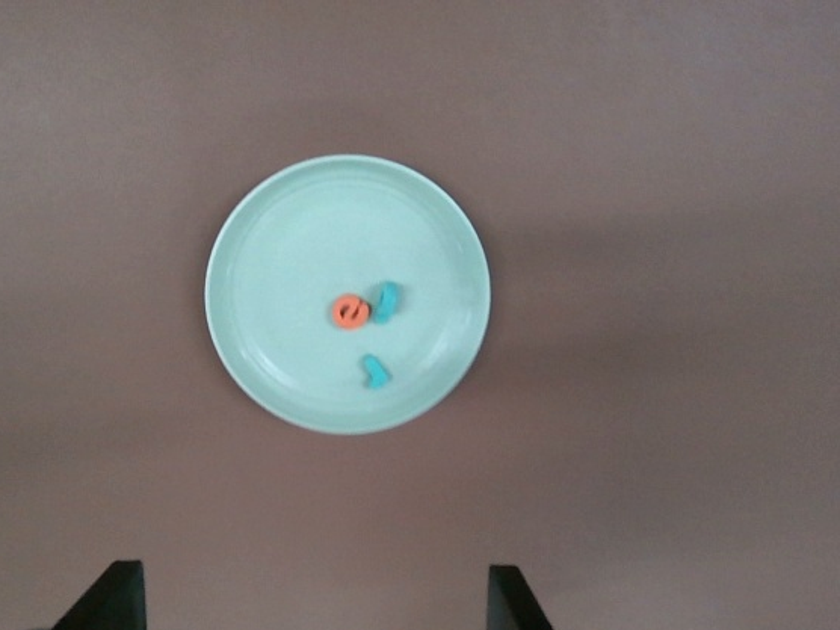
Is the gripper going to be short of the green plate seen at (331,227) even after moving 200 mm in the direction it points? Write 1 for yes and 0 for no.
1
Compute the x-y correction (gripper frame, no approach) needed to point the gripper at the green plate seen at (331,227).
left: 7 mm, up: 127 mm
